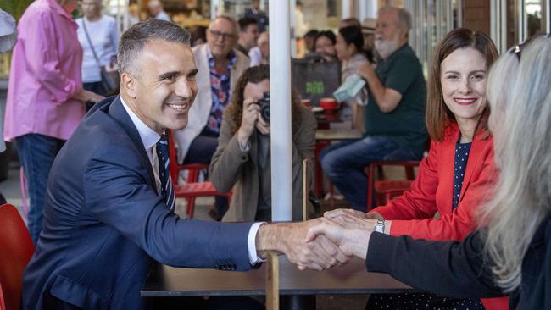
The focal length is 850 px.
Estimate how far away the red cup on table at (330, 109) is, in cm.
744.1
